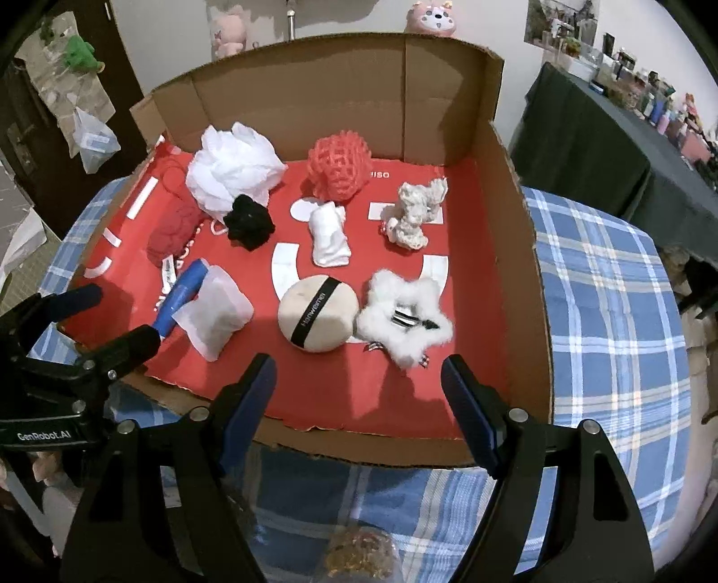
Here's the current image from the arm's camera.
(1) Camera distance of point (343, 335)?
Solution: Depth: 0.172 metres.
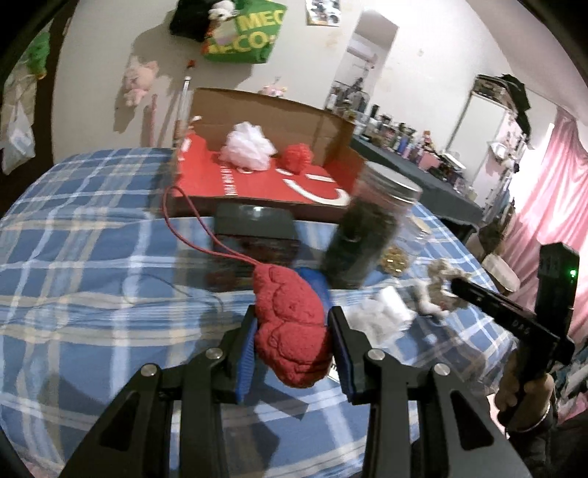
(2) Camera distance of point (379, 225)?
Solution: Depth: 0.185 metres.
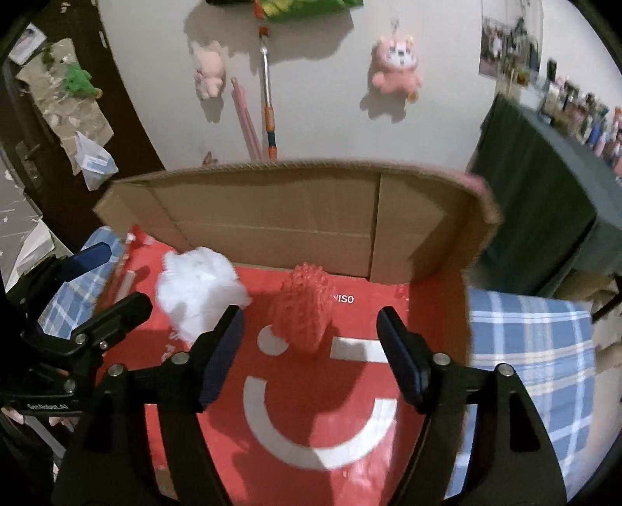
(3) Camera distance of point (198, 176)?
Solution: Depth: 0.175 metres.
